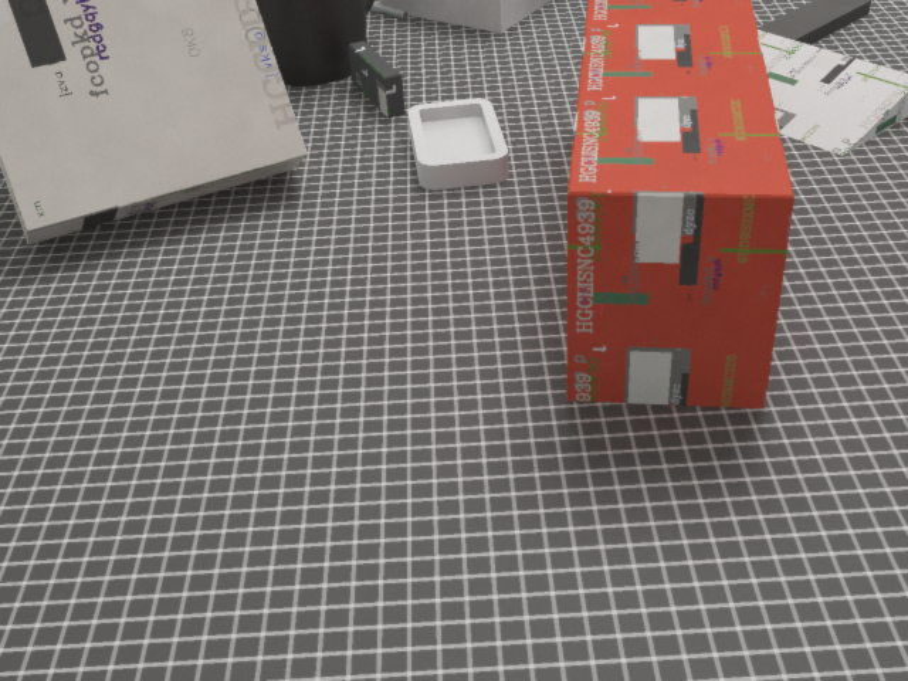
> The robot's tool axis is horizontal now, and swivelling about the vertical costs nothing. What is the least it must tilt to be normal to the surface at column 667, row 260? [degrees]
about 0°
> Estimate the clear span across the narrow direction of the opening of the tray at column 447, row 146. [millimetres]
about 35 mm
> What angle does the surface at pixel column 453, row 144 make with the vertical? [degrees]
about 90°
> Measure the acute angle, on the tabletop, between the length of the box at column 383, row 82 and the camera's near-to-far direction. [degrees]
about 23°
